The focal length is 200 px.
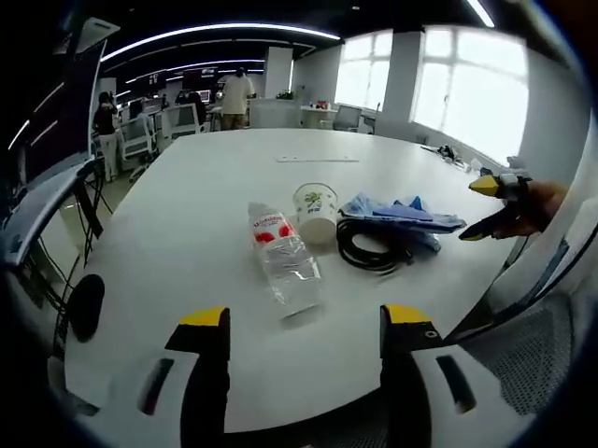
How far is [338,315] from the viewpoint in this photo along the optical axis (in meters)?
0.20

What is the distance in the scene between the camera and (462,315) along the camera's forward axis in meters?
0.19

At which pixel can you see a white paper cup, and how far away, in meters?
[315, 211], 0.268 meters

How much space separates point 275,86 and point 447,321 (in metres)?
6.19

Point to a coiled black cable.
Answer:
(369, 247)

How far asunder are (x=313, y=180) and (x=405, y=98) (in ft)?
10.10

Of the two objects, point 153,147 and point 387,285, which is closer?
point 387,285

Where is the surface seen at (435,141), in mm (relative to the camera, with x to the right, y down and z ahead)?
(1810, -1120, 2128)

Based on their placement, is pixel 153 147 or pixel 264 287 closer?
pixel 264 287

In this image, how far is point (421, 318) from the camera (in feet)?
0.27

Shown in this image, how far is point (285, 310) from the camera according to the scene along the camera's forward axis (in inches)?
7.97

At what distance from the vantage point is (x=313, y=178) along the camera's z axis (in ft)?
1.62

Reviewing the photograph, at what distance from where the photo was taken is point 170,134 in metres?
2.06

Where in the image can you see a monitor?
[46, 159]

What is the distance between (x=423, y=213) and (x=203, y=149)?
748 millimetres

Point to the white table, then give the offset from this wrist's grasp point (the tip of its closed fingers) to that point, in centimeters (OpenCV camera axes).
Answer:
(205,186), offset (-23.2, -13.5, 29.0)

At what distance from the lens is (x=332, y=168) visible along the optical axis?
56.9cm

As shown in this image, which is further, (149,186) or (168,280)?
(149,186)

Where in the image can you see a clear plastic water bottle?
[286, 261]

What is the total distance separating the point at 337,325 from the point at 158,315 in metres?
0.21

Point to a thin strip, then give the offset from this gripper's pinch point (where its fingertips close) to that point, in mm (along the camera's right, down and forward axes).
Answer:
[315, 159], offset (35, -257, 501)

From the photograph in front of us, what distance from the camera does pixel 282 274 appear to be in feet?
0.66

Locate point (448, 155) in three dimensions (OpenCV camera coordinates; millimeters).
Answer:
(1247, -580, 1306)
